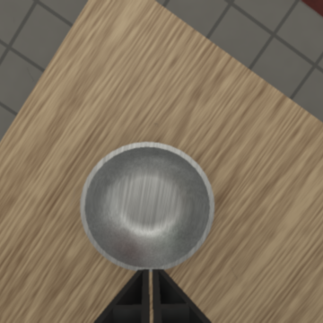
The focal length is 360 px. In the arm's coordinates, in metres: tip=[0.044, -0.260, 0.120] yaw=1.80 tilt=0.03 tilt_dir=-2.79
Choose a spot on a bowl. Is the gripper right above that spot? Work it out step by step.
Bowl: at (147, 206)
Spot straight below the gripper: (150, 190)
Offset right in the image ≈ -0.002 m
Offset up in the image ≈ -0.012 m
Image right, in the arm's axes = (cos(yaw), sin(yaw)) = (cos(1.80), sin(1.80)) = (-0.227, 0.974)
Image up, in the arm's axes = (-sin(yaw), cos(yaw)) = (-0.974, -0.227)
Move = offset right × image right + offset up × image up = -0.002 × (-0.227, 0.974) + (-0.012) × (-0.974, -0.227) = (0.012, 0.001) m
Goal = tip + move = (0.044, -0.260) + (0.012, 0.001) = (0.056, -0.259) m
Distance to move = √(0.012² + 0.001²) = 0.012 m
Lined up (within 0.02 m)? 0.012 < 0.02, so yes
